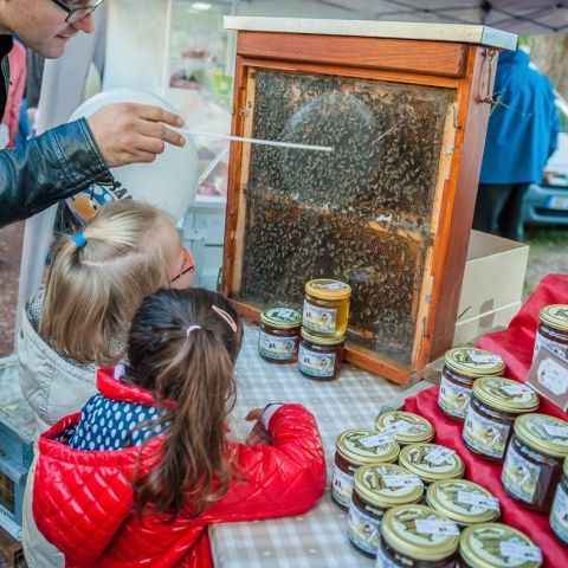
[request] Tell me how far into the scene the observation beehive near 365,174 sits, measured from the camera. No need to be exact. Reply in plain English.
[reply] That's 1.8 m.
[request] Between the girl's eyeglasses near 186,265 and the point at 457,207, what's the distance? No need to be exact. Reply in plain English.
[reply] Approximately 0.4 m.
[request] Where along the depth axis is the girl's eyeglasses near 186,265, counting from the camera? No need to be exact. Reply in plain English.
[reply] Approximately 1.7 m.
[request] How far from the camera would you say the jar with green lid near 378,501 is? No need to be exact. Reply in plain English.
[reply] The depth is 1.3 m.
